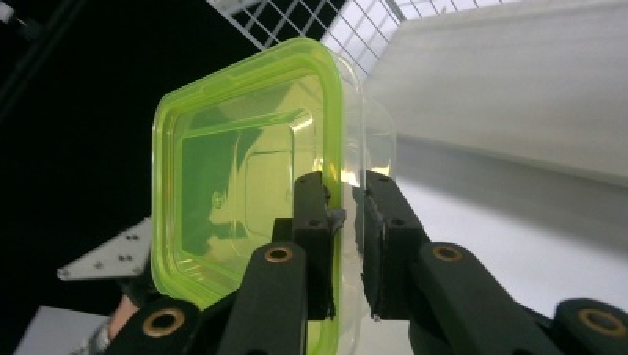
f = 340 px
Input: Of the surface at [170, 225] and the surface at [16, 60], which one is farther from the camera?
(a) the surface at [16, 60] (b) the surface at [170, 225]
Output: a
Input: Distance to the surface at [198, 57] exceeds distance to the surface at [57, 96] by how much?
(a) 164 millimeters (b) 97 millimeters (c) 58 millimeters
Output: a
Input: Give me the depth of the surface at [487, 40].
(a) 89 millimeters (b) 167 millimeters (c) 313 millimeters (d) 590 millimeters
Output: c
Input: Kindly provide the distance between the surface at [60, 96] and the surface at [487, 40].
(a) 795 millimeters (b) 562 millimeters (c) 1124 millimeters
Output: c
Input: If you stretched a string from the surface at [43, 270] straight to the surface at [170, 225], how long would it be?
(a) 1191 millimeters (b) 2512 millimeters
Output: a
Input: Calculate the distance from the surface at [198, 57] to the surface at [16, 60].
(a) 259 millimeters (b) 914 millimeters (c) 487 millimeters
Output: c
Input: the depth at the surface at [60, 96]?
(a) 2191 millimeters (b) 1467 millimeters (c) 982 millimeters
Output: c
